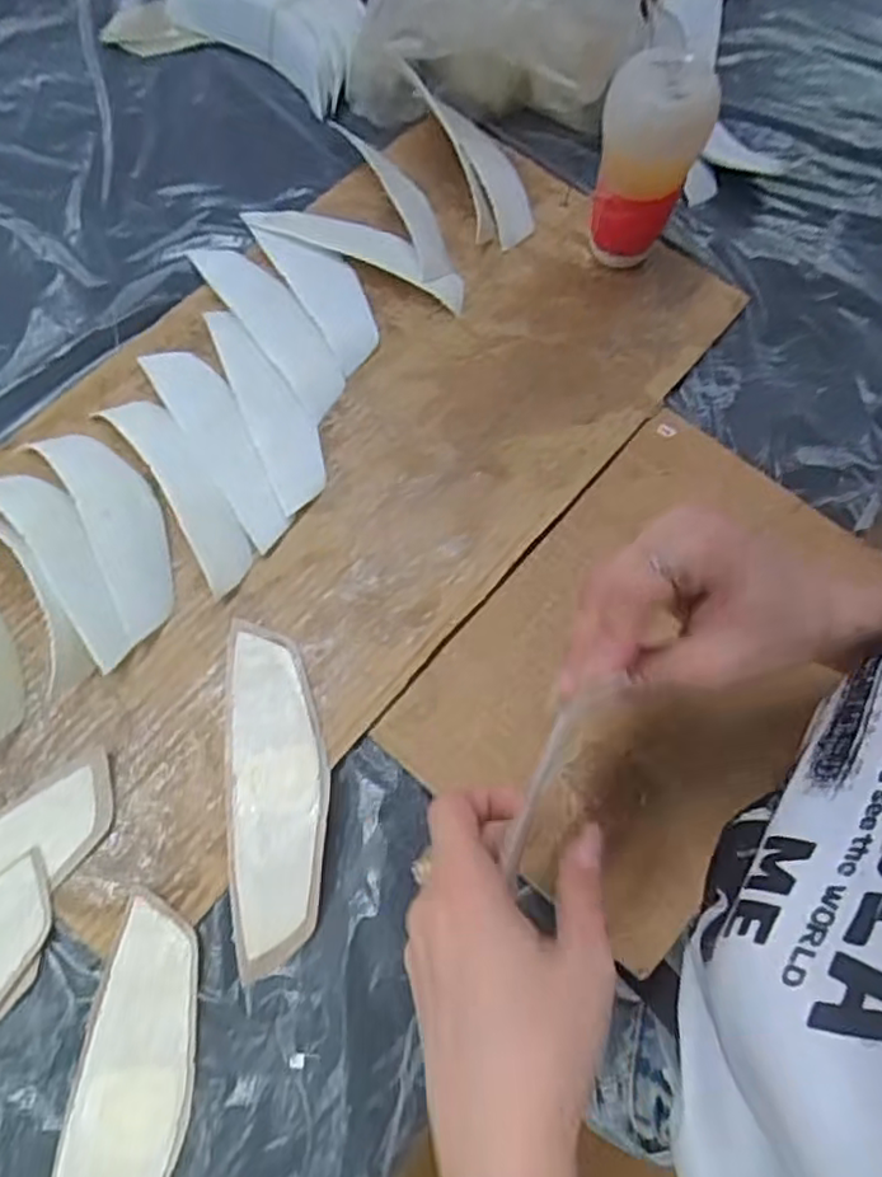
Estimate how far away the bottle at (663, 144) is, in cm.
50.2
